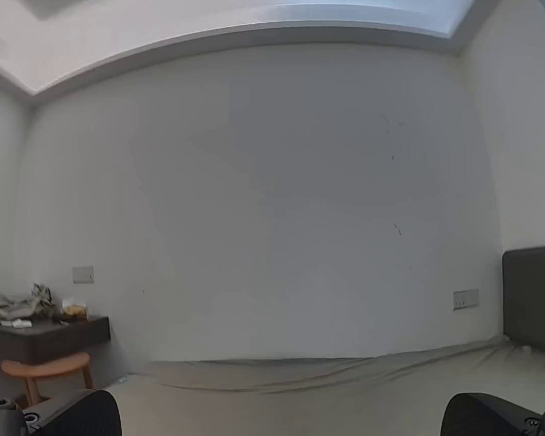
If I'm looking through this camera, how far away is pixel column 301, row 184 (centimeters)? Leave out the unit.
146.4

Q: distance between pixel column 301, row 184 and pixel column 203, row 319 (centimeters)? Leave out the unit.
85.4

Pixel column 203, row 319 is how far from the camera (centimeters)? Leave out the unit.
138.5

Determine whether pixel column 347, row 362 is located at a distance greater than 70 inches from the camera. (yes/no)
No

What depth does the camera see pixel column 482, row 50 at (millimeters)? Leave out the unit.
1279

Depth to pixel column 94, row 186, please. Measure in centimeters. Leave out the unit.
157.9

